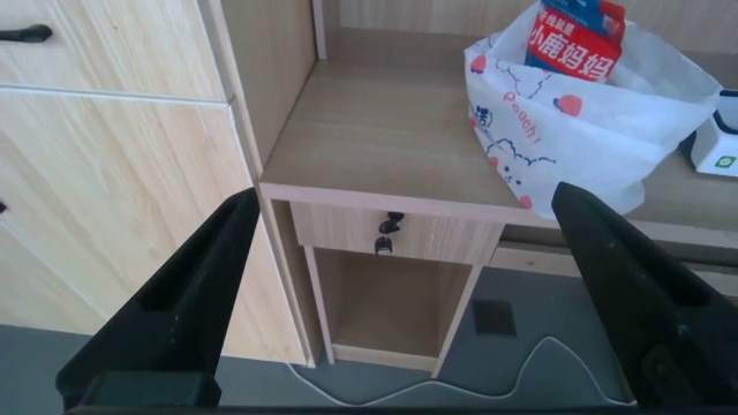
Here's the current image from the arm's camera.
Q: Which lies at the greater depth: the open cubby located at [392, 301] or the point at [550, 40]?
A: The open cubby located at [392, 301].
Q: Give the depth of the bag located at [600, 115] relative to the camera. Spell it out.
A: Thirty-eight centimetres.
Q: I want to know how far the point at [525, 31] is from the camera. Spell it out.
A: Fifty-four centimetres.
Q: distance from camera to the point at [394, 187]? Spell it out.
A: Forty-six centimetres.
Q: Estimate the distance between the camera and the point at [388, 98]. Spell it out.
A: Fifty-nine centimetres.
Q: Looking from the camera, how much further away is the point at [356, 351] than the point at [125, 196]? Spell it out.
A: Forty-one centimetres.
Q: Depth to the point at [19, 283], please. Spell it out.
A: Seventy-eight centimetres.
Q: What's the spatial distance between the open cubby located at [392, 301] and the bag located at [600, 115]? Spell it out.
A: Seventy centimetres.
